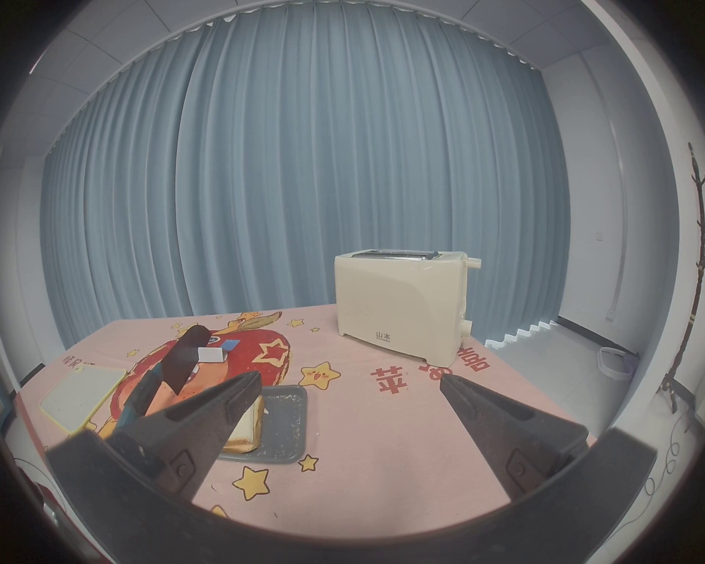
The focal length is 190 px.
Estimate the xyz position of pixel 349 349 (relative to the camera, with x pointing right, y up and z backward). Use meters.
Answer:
(-0.007, -0.119, -0.328)

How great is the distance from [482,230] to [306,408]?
4.396 ft

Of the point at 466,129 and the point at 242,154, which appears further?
the point at 466,129

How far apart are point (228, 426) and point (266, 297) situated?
1.05 metres

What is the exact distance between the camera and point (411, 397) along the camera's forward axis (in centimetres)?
21.3

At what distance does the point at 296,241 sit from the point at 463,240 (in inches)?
38.63

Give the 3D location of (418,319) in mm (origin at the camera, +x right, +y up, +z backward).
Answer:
(93, -53, -262)

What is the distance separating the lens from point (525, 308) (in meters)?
1.32

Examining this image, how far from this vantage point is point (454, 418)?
0.17m

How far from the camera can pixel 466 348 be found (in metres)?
0.29

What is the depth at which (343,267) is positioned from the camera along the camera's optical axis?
32.9 cm

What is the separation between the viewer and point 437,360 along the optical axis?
259mm

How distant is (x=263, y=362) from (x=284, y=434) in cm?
15.6

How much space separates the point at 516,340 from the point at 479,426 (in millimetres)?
1974

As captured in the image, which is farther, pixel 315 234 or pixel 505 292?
pixel 505 292

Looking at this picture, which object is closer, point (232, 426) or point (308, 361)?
point (232, 426)

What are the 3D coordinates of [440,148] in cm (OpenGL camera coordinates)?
(51.3, 78.8, -91.6)

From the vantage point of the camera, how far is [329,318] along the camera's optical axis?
18.08 inches

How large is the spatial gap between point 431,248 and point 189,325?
1160mm

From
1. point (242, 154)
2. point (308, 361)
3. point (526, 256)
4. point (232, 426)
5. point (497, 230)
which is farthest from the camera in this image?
point (526, 256)

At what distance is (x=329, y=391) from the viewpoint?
234 mm

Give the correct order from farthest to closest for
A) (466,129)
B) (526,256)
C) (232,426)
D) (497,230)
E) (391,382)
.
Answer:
(526,256) → (497,230) → (466,129) → (391,382) → (232,426)

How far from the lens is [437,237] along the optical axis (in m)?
1.05
